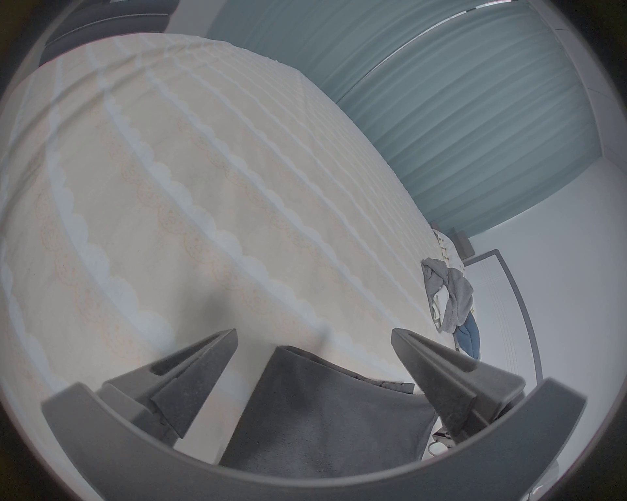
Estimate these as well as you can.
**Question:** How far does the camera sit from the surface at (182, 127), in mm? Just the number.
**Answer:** 124

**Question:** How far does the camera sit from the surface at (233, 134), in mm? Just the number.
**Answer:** 169

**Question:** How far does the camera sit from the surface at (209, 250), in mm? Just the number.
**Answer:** 111

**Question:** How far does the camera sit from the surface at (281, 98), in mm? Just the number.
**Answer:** 310

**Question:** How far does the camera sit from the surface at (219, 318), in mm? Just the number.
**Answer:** 98

